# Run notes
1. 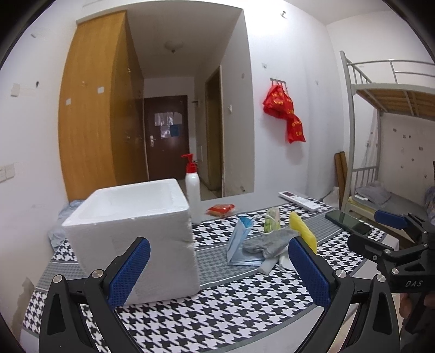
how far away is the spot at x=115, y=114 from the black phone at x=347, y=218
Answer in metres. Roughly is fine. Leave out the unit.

1.81

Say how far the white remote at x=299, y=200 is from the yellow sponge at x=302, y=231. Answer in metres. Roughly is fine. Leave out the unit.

0.29

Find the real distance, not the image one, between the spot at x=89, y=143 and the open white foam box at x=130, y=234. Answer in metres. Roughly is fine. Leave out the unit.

1.43

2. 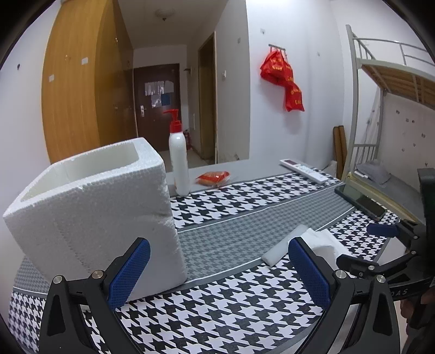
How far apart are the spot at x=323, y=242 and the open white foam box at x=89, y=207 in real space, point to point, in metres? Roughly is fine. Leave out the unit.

0.28

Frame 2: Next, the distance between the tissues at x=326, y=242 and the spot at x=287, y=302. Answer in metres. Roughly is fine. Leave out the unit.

0.11

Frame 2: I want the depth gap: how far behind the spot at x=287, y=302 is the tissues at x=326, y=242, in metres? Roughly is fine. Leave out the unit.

0.04

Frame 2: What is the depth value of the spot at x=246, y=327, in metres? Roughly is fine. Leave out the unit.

0.14

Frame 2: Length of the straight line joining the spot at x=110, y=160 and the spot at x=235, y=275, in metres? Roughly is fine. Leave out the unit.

0.25

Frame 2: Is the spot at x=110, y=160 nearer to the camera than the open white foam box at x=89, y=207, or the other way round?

open white foam box at x=89, y=207

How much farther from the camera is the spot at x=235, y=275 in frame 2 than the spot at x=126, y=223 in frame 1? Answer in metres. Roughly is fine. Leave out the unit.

0.03

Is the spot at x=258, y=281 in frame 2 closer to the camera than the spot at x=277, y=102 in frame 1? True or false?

True

